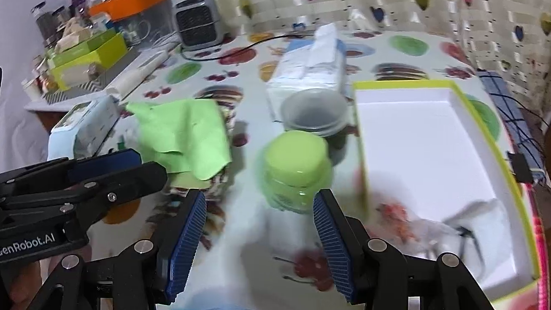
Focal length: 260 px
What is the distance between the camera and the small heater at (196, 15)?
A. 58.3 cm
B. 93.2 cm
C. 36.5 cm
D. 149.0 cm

A

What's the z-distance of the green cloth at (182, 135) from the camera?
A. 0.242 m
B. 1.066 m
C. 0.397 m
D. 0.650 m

A

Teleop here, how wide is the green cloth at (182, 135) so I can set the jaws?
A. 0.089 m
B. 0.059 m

A

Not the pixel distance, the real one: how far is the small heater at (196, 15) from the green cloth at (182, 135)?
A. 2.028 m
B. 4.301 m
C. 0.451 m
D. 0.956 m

C

